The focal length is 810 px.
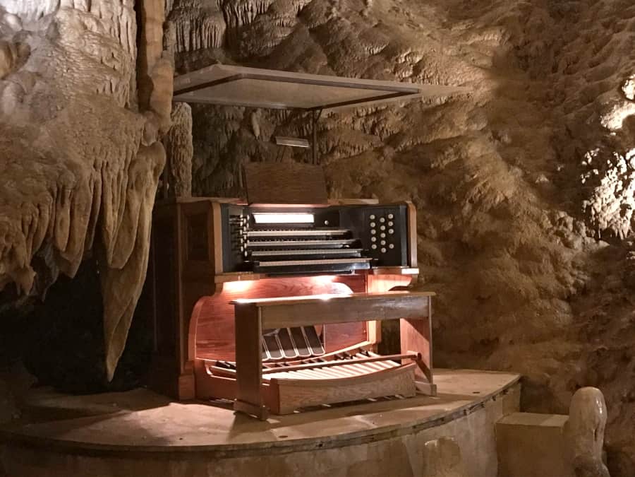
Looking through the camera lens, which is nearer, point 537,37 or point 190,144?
point 190,144

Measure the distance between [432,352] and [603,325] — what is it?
1.48 metres

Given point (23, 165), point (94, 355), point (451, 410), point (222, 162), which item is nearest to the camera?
point (23, 165)

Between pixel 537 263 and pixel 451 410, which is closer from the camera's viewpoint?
pixel 451 410

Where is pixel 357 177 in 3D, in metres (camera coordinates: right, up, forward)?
(0.41, 0.63, 8.38)

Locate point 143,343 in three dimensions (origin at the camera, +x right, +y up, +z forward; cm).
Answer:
(-155, -94, 723)

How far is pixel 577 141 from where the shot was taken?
310 inches

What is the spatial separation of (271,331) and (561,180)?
3146 mm

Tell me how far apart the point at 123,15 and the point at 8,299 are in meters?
3.54

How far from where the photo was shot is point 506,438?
20.6 ft

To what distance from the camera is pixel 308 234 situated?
666 cm

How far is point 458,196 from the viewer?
312 inches

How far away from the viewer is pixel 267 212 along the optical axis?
659 cm

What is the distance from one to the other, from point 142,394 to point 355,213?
2338 millimetres

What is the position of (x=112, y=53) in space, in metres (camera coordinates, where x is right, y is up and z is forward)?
(-1.30, 1.17, 5.16)

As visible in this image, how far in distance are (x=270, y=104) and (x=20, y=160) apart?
11.7ft

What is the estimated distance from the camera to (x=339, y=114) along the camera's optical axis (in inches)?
342

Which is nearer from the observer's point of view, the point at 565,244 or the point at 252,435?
the point at 252,435

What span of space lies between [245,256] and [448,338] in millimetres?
2441

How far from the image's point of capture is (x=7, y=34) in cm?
483

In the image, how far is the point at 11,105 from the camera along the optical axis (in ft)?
15.0

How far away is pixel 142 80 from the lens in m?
5.47

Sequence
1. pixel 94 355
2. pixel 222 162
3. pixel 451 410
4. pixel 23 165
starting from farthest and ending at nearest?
pixel 222 162 → pixel 94 355 → pixel 451 410 → pixel 23 165
